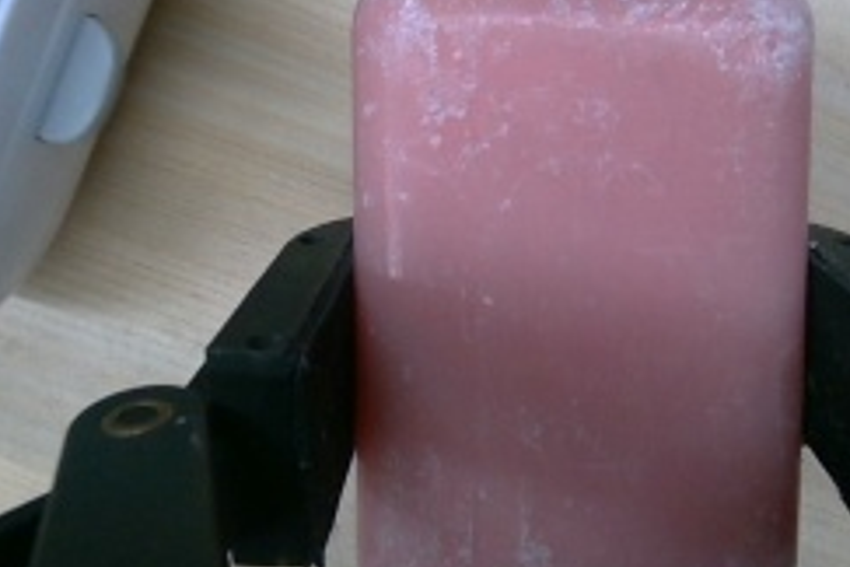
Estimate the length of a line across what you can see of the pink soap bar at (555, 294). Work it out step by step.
Real size ≈ 4.6 cm
Edge pixels: (358, 294), (802, 294)
Apparent size = 802 - 358 = 444 px
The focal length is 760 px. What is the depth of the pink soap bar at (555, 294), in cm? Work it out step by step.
Distance from the camera = focal length · real size / apparent size = 760 · 4.6 / 444 = 7.9 cm
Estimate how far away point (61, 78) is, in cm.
11.2
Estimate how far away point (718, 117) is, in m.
0.075
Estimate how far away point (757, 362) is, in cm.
7.7
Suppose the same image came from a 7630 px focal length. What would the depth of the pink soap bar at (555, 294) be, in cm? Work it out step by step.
Distance from the camera = focal length · real size / apparent size = 7630 · 4.6 / 444 = 79.0 cm
